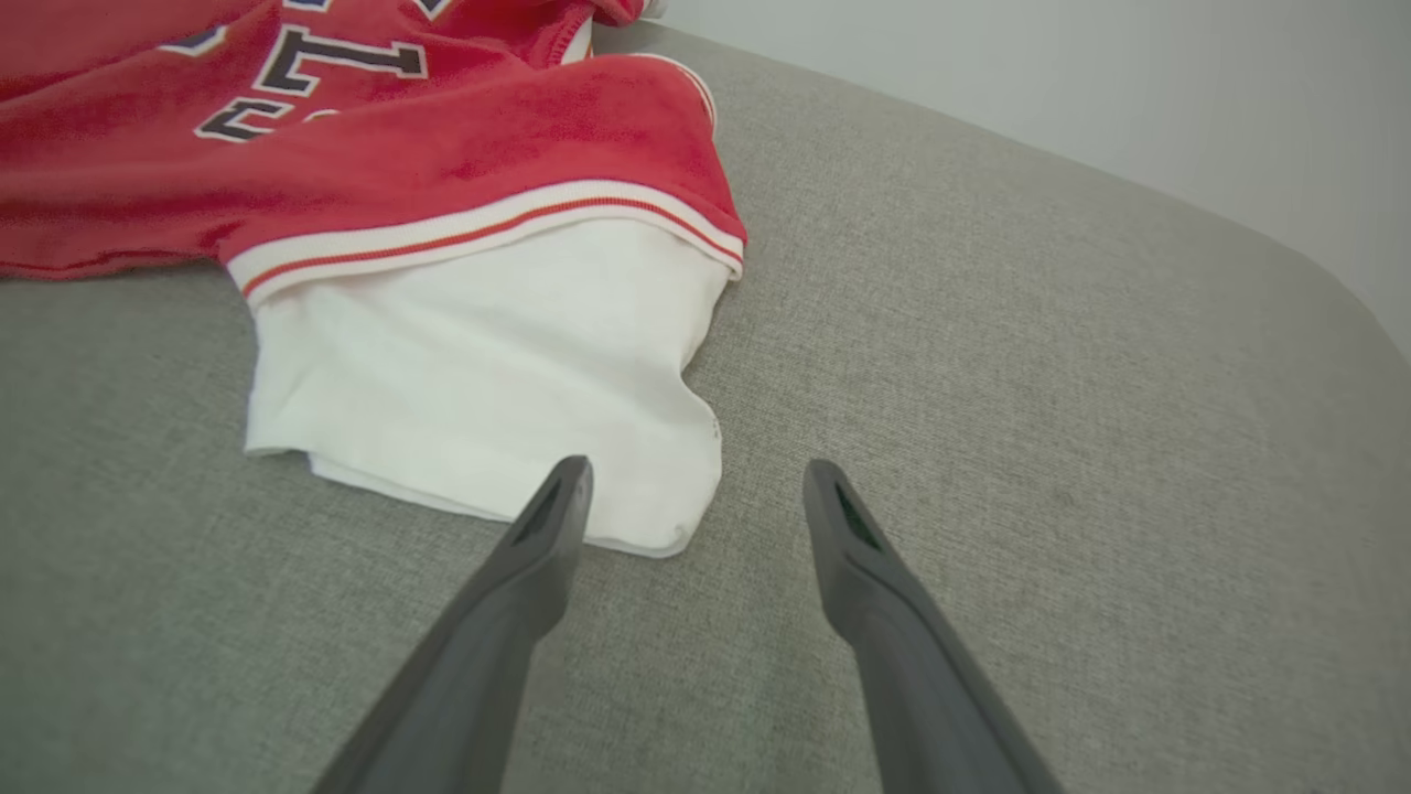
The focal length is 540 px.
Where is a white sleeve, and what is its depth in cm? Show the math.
Pixel: (484, 387)
Opposite edges: (256, 366), (692, 391)
Size in pixels = sqrt((692 - 256)^2 + (391 - 366)^2) = 437 px
Actual size: about 12.0 cm
Depth = focal length * actual size / size in pixels = 540 * 12.0 / 437 = 14.8 cm
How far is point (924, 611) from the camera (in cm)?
7.2
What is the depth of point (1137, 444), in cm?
18.6
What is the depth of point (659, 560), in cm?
14.5
